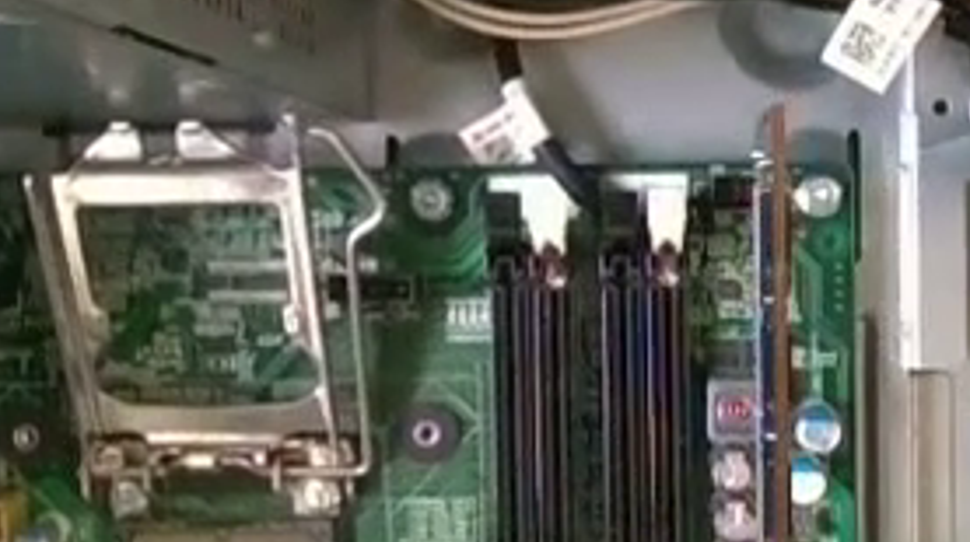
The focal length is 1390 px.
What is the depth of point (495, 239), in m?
0.24
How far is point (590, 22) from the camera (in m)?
0.26
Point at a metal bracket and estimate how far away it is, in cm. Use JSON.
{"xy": [295, 442], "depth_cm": 25.4}
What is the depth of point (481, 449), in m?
0.26
